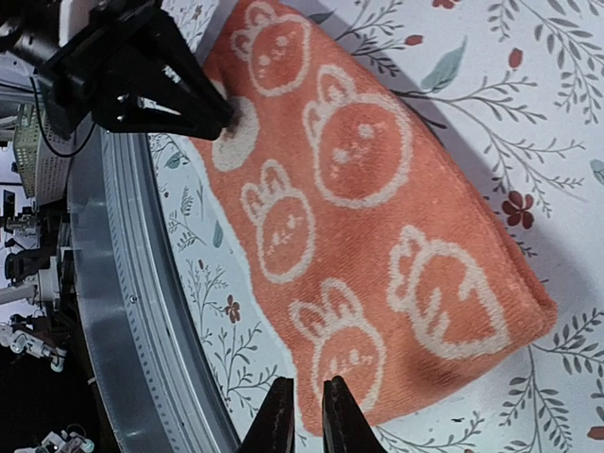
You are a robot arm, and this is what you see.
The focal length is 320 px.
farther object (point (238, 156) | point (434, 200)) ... point (238, 156)
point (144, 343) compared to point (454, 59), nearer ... point (454, 59)
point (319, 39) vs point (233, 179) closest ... point (319, 39)
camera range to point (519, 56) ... 98 mm
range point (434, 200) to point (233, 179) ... 123 mm
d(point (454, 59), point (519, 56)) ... 30 mm
